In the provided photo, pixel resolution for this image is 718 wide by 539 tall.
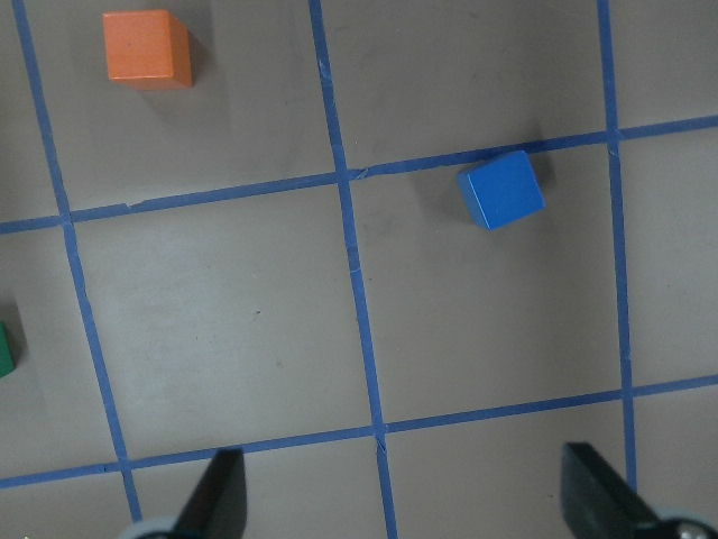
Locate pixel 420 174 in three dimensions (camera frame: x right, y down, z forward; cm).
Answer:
(4.8, -8.0, 45.6)

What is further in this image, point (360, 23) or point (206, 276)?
point (206, 276)

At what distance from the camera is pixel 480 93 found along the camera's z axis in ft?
1.46

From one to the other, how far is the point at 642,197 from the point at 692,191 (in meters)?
0.05

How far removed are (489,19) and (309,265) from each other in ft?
0.85

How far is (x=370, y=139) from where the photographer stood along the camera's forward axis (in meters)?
0.45

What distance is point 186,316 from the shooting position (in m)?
0.47

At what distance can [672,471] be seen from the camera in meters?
0.51

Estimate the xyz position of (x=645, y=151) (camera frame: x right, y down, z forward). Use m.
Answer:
(0.247, -0.101, 0.456)

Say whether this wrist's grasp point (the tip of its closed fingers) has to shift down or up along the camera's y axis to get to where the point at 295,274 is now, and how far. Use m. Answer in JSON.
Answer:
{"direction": "up", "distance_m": 0.052}

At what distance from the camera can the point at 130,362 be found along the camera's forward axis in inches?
18.91

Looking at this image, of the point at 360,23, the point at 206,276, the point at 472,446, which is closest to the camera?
the point at 360,23

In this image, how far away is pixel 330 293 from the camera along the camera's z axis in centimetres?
47.3

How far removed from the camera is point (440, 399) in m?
0.49

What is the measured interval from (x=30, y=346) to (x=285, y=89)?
331 mm

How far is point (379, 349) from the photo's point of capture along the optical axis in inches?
18.99

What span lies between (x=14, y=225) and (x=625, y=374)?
57.6cm

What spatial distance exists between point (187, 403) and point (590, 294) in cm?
38.8

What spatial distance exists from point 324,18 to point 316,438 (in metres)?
0.38

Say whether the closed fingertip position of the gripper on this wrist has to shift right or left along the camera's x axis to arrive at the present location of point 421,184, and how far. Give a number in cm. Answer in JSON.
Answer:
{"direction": "right", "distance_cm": 3.8}

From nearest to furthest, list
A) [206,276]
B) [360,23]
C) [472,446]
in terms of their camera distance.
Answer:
[360,23]
[206,276]
[472,446]

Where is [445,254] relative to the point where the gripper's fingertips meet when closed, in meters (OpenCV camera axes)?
(0.062, -0.071, 0.309)

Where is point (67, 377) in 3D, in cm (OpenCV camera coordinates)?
(-27.7, 10.4, 48.2)

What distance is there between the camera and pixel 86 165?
0.45 meters

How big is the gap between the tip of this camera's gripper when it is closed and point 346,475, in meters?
0.37

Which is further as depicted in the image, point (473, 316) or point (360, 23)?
point (473, 316)
